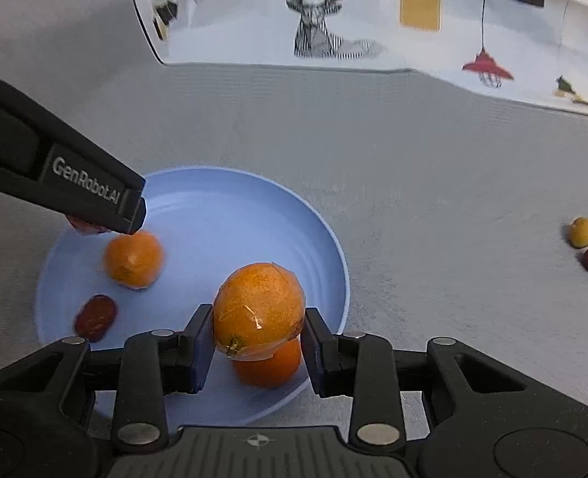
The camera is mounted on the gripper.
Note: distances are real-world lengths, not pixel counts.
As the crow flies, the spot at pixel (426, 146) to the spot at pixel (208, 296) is 0.260 m.
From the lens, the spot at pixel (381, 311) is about 0.266 m away.
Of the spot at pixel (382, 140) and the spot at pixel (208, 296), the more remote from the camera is the spot at pixel (382, 140).
